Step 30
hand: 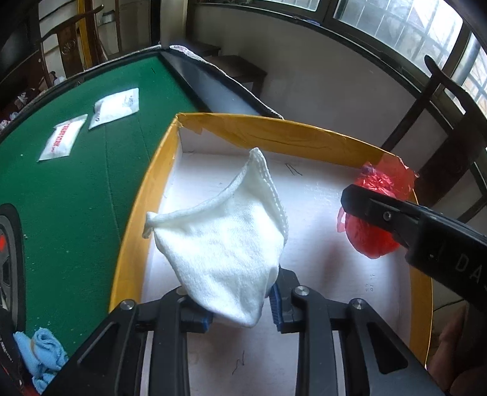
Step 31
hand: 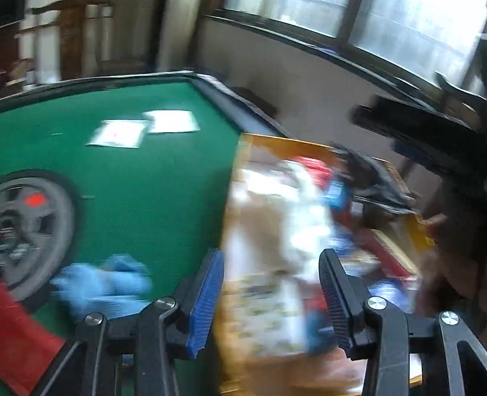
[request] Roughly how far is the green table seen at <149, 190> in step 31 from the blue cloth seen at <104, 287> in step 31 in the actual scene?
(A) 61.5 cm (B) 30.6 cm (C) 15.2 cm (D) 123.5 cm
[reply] C
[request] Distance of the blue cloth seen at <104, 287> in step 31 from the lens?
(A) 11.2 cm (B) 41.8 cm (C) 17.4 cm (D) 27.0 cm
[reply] C
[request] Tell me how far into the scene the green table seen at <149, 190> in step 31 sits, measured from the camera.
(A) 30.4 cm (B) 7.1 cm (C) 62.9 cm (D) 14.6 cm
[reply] A
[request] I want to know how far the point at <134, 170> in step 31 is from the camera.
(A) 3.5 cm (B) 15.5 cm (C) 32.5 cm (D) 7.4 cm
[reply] C
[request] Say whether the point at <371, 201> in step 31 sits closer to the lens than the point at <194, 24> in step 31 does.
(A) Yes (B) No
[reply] A
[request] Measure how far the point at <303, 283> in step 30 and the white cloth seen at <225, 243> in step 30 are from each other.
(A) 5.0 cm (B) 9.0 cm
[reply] B
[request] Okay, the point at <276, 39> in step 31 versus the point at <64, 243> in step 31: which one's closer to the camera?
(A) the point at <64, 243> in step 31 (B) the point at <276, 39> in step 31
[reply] A
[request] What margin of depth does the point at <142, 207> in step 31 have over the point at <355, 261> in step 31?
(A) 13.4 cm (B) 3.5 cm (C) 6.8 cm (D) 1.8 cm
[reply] C
